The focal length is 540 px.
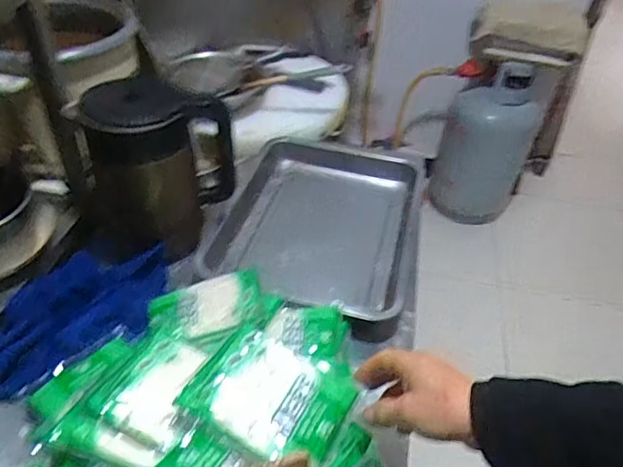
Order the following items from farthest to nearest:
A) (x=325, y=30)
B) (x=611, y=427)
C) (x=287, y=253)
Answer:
(x=325, y=30), (x=287, y=253), (x=611, y=427)

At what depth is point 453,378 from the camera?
1.625 ft

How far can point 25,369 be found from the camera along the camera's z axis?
667 mm

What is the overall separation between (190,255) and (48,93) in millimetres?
293

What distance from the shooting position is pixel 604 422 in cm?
43.4

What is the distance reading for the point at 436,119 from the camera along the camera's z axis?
2036 millimetres

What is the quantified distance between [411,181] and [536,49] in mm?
1205

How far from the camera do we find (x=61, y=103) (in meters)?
0.73

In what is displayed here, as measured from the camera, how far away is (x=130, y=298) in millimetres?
725

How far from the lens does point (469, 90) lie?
1879mm

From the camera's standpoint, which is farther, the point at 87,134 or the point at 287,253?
the point at 287,253

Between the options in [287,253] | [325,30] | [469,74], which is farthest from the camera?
[469,74]

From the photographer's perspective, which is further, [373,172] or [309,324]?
[373,172]

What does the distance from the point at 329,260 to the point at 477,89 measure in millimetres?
1283

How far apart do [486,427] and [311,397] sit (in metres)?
0.17

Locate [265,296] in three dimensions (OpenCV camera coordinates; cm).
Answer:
(-6.0, 8.1, 69.7)

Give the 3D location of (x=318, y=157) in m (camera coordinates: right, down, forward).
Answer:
(0.014, -0.146, 1.027)

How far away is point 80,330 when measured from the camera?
679 millimetres

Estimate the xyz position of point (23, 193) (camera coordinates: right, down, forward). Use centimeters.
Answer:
(-39.3, -5.4, 73.6)

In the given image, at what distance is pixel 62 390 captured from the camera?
0.60m

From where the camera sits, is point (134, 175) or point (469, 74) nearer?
point (134, 175)

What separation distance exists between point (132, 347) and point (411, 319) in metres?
0.37

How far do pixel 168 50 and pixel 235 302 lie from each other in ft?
4.05
